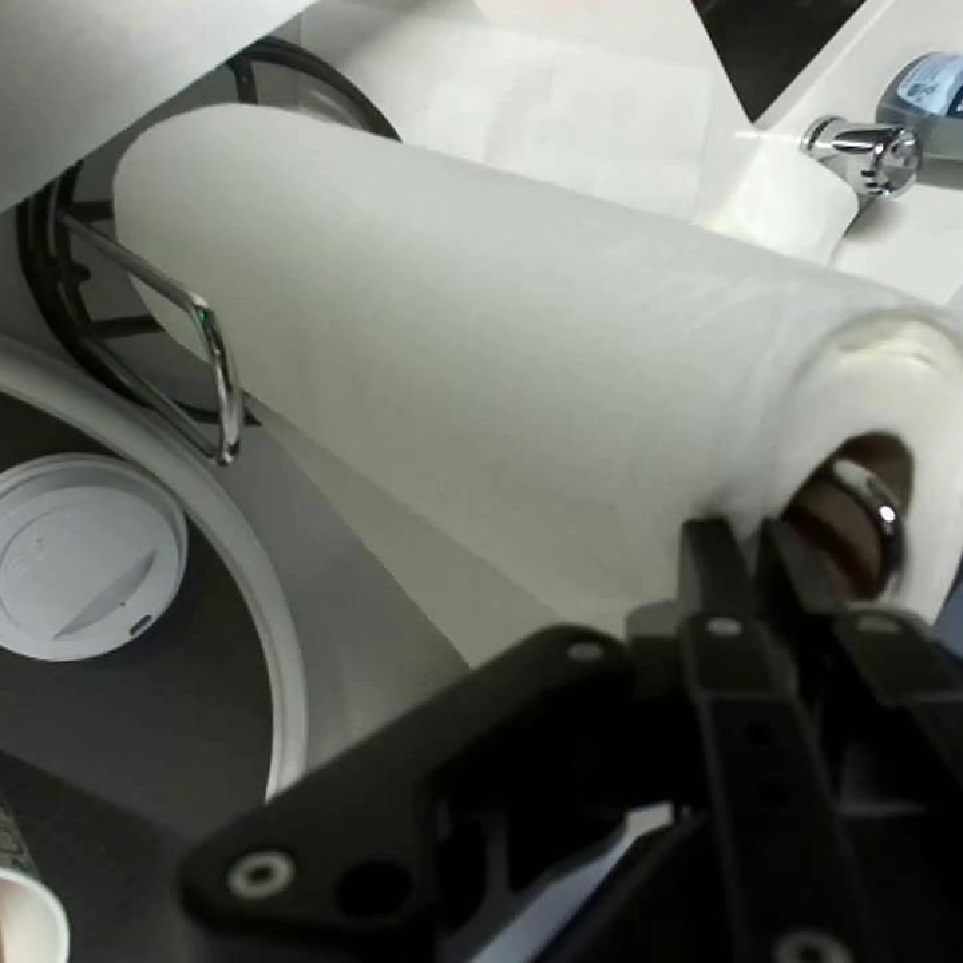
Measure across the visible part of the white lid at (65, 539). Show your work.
Real span ≈ 8.8 cm
Edge pixels: (65, 455), (65, 660)
Span in the image = 660 - 455 = 205 px
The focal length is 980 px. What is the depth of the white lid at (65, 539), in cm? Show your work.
Distance = focal length · real span / span in the image = 980 · 8.8 / 205 = 42.1 cm
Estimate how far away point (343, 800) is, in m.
0.094
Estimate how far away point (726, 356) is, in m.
0.166
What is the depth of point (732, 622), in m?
0.128
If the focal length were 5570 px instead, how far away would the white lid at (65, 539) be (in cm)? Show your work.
Distance = focal length · real span / span in the image = 5570 · 8.8 / 205 = 239.1 cm
